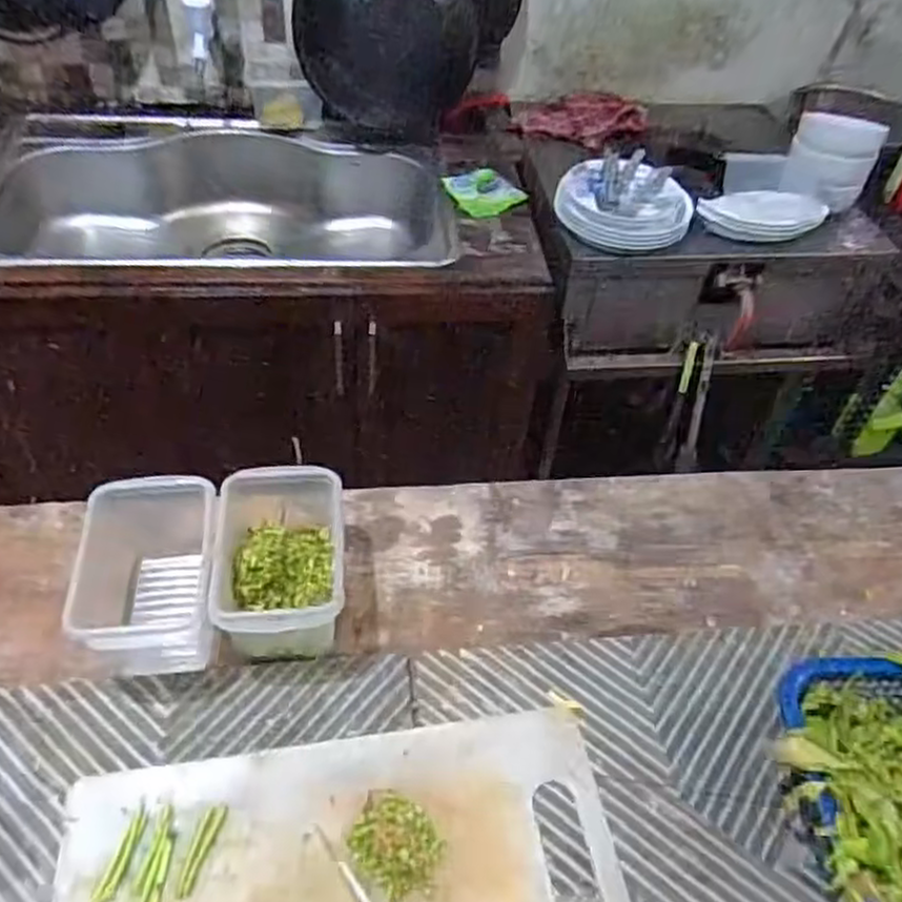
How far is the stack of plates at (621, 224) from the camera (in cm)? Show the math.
Edge pixels: (552, 202), (693, 213)
True size ~ 24.3 cm
Size in pixels = sqrt((693 - 552)**2 + (213 - 202)**2) = 141 px
Focal length ~ 770 px
Depth = focal length * true size / size in pixels = 770 * 24.3 / 141 = 132.7 cm
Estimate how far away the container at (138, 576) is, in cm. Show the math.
Edge pixels: (138, 478), (138, 675)
True size ~ 16.9 cm
Size in pixels = 675 - 478 = 197 px
Depth = focal length * true size / size in pixels = 770 * 16.9 / 197 = 66.1 cm
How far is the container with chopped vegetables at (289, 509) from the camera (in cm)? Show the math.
Edge pixels: (274, 466), (274, 659)
True size ~ 17.1 cm
Size in pixels = 659 - 466 = 193 px
Depth = focal length * true size / size in pixels = 770 * 17.1 / 193 = 68.2 cm
